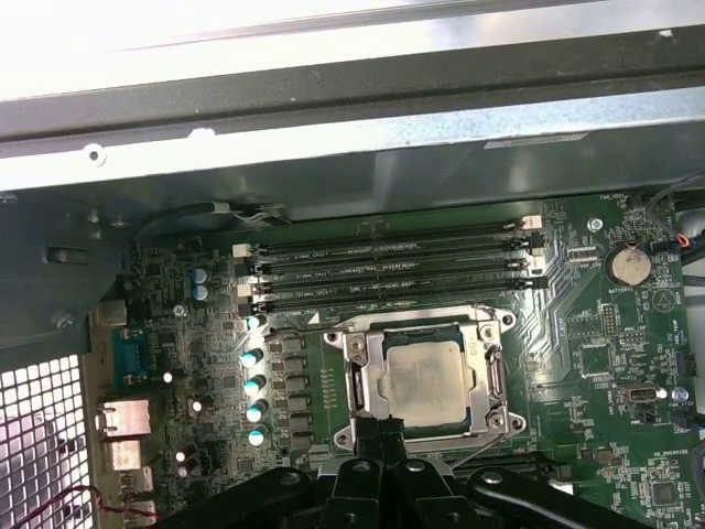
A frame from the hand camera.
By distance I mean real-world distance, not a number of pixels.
> How far is point (394, 94) away from point (266, 157)?
My estimate is 2.9 cm.
> Which is at a greater distance from the camera, point (266, 157) or point (641, 312)?
Point (641, 312), it's more distant.
> I want to know how far point (249, 514) is from the camera.
Around 9.7 cm.
> Based on this photo, what's the distance between point (310, 386) and point (328, 104)?
Looks like 17.7 cm.
> Does point (310, 386) appear deeper in the image than point (328, 104)? (yes/no)
yes
